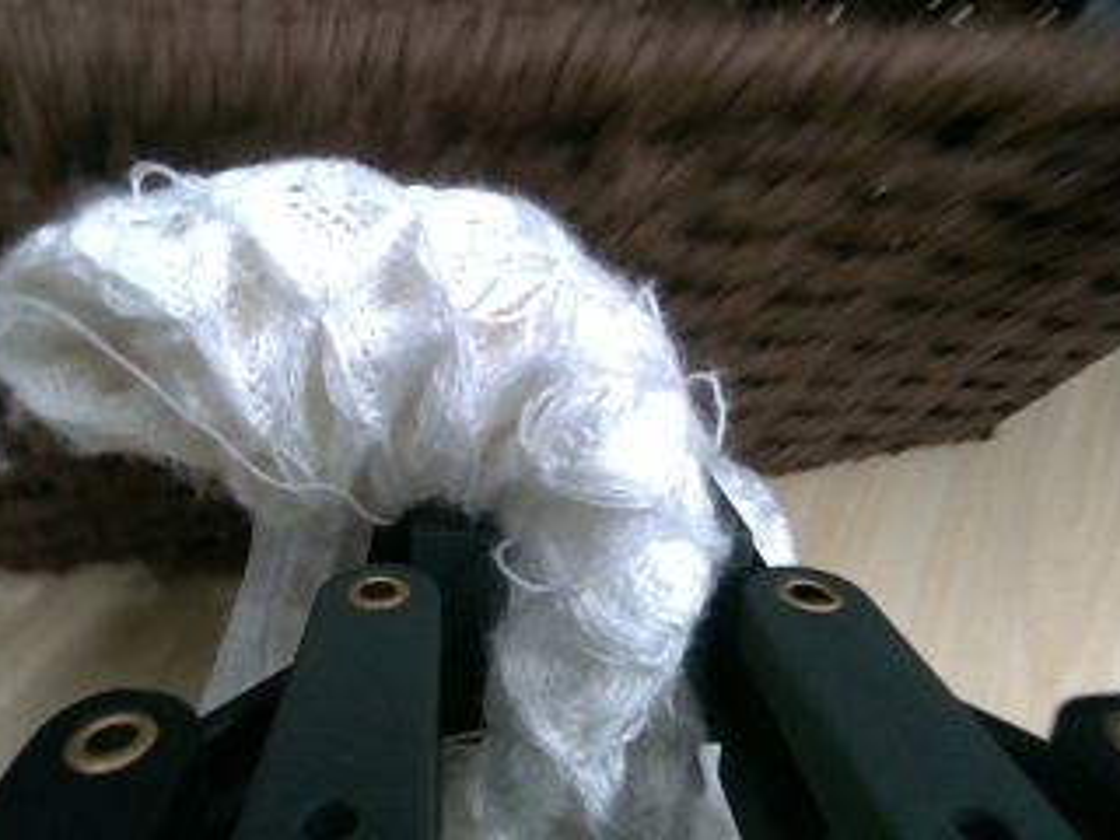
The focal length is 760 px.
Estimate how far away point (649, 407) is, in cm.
6.7
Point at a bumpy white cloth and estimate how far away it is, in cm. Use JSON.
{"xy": [327, 334], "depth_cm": 6.5}
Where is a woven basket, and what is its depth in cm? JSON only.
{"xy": [873, 187], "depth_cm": 11.1}
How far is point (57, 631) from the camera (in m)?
0.151
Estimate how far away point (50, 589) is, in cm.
15.4
